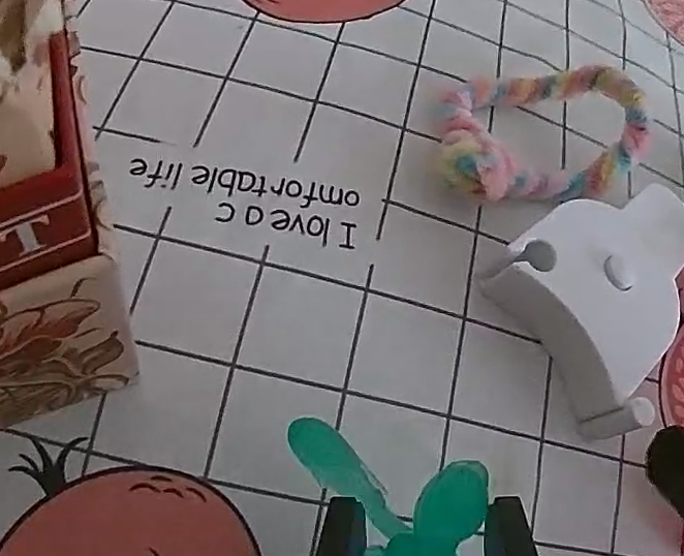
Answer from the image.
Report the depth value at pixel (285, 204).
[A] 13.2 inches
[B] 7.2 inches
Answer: [B]
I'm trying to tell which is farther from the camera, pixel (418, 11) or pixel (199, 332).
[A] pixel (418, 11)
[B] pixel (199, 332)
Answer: [A]
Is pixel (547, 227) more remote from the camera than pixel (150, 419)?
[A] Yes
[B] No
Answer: [A]
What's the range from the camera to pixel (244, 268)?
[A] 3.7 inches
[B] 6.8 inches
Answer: [B]
